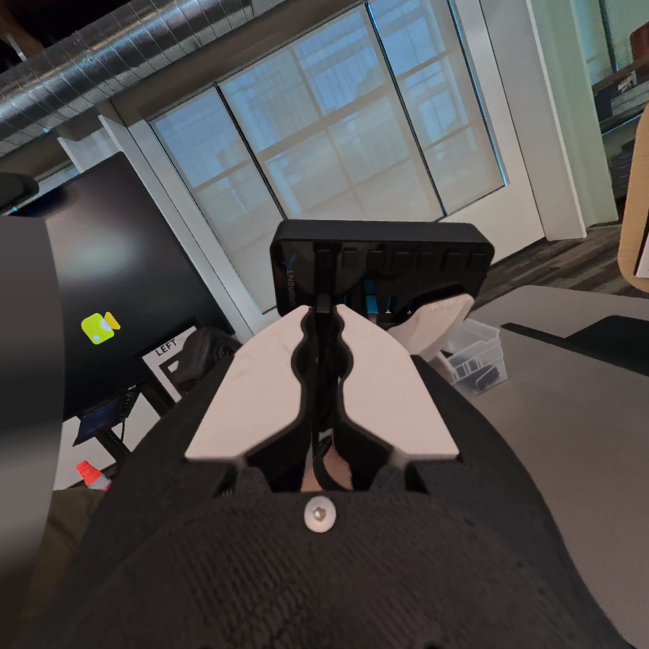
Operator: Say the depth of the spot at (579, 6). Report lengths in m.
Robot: 2.628 meters
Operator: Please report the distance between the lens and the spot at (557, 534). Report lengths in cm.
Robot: 5.1 centimeters
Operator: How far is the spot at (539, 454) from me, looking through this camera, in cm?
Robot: 34.7 centimeters
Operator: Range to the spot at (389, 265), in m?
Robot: 0.134 meters
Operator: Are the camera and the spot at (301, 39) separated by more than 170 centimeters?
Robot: yes
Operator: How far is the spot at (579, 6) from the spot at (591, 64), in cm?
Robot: 50.8 centimeters
